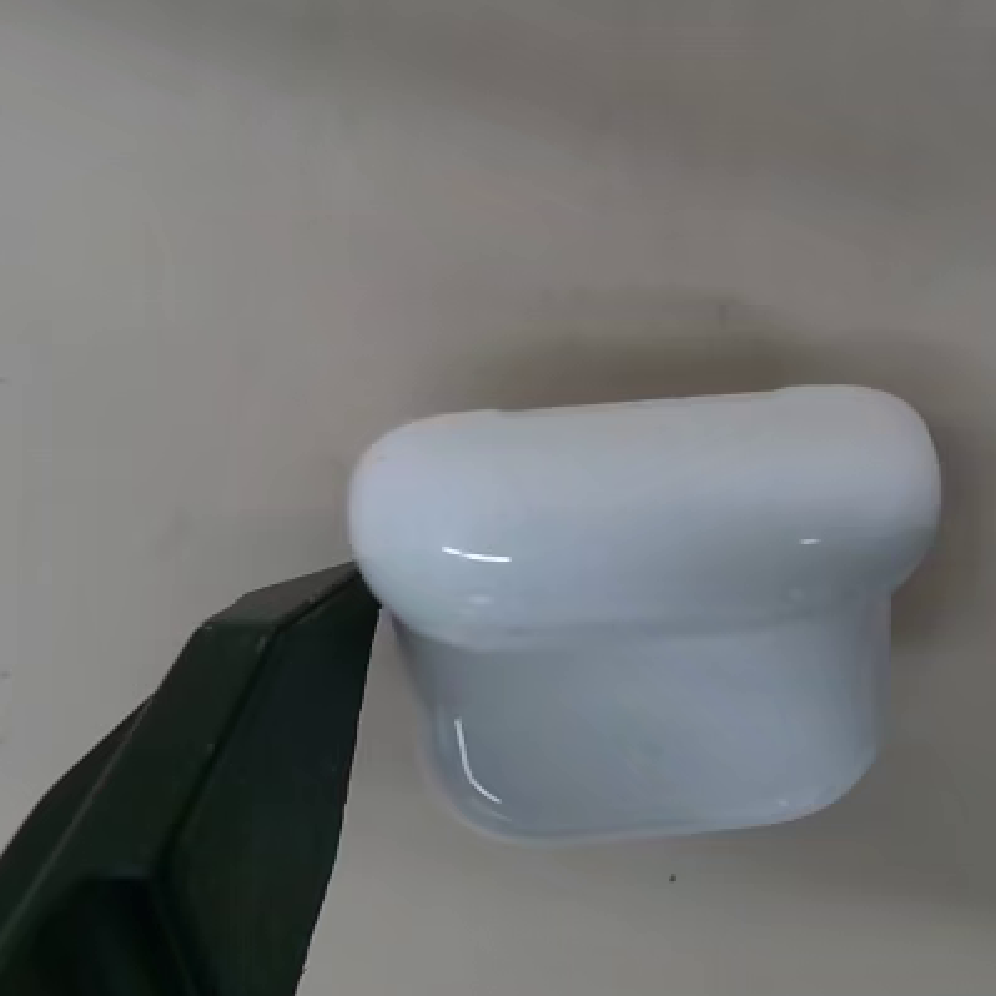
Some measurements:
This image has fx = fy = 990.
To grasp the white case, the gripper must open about 45 mm.
